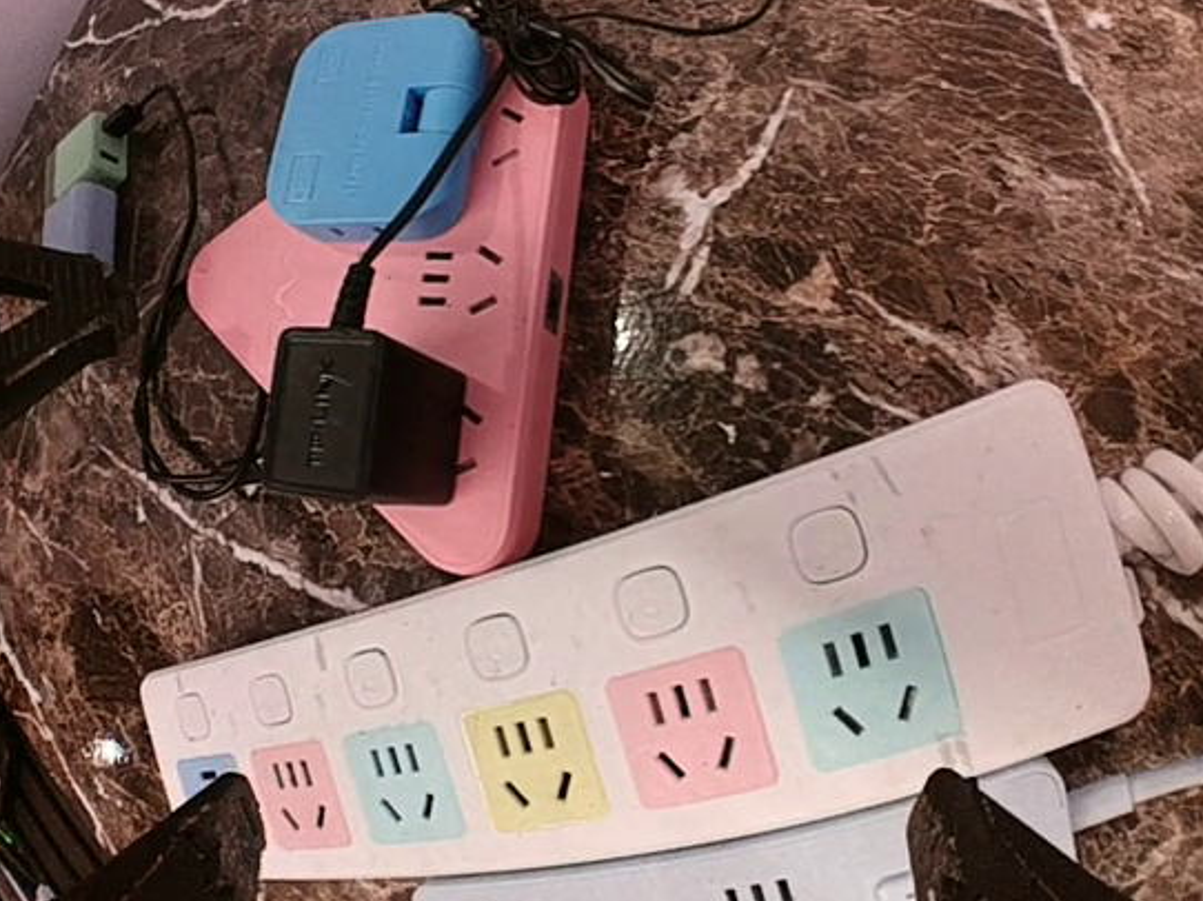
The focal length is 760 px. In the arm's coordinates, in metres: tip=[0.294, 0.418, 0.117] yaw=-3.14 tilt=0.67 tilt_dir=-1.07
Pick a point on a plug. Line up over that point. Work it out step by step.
Plug: pixel (365, 411)
Spot straight below the gripper: (703, 713)
Offset right in the image ≈ -0.056 m
Offset up in the image ≈ 0.064 m
Image right, in the arm's axes = (cos(yaw), sin(yaw)) = (cos(-3.14), sin(-3.14)) = (-1.000, -0.002)
Image up, in the arm's axes = (-sin(yaw), cos(yaw)) = (0.002, -1.000)
Move = offset right * image right + offset up * image up = -0.056 * (-1.000, -0.002) + 0.064 * (0.002, -1.000) = (0.056, -0.064) m
Goal = tip + move = (0.294, 0.418) + (0.056, -0.064) = (0.350, 0.354) m
Distance to move = sqrt(0.056^2 + (-0.064)^2) = 0.085 m
Lined up before the move (within 0.02 m)? 0.085 >= 0.02, so no
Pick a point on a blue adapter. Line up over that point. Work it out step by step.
Blue adapter: pixel (385, 89)
Spot straight below the gripper: (703, 713)
Offset right in the image ≈ -0.076 m
Offset up in the image ≈ 0.157 m
Image right, in the arm's axes = (cos(yaw), sin(yaw)) = (cos(-3.14), sin(-3.14)) = (-1.000, -0.002)
Image up, in the arm's axes = (-sin(yaw), cos(yaw)) = (0.002, -1.000)
Move = offset right * image right + offset up * image up = -0.076 * (-1.000, -0.002) + 0.157 * (0.002, -1.000) = (0.076, -0.157) m
Goal = tip + move = (0.294, 0.418) + (0.076, -0.157) = (0.370, 0.261) m
Distance to move = sqrt(0.076^2 + (-0.157)^2) = 0.174 m
Lined up before the move (within 0.02 m)? 0.174 >= 0.02, so no
